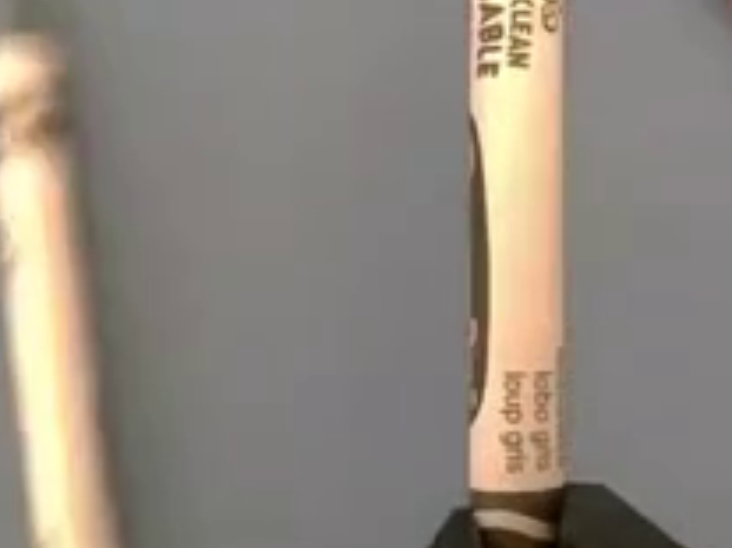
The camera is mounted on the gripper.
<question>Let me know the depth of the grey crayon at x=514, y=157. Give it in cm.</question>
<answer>Approx. 9.8 centimetres.</answer>
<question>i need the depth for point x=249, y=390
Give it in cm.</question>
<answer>Approx. 13.5 centimetres.</answer>
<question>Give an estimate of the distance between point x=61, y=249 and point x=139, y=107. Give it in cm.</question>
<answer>Approx. 2.0 centimetres.</answer>
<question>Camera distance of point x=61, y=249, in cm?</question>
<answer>Approx. 13.1 centimetres.</answer>
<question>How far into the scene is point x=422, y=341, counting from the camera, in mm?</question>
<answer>Approx. 136 millimetres.</answer>
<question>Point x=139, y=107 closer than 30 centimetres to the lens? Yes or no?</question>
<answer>Yes.</answer>
